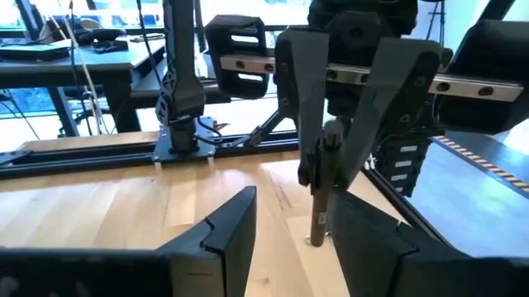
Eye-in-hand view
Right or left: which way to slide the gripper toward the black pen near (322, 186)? Right
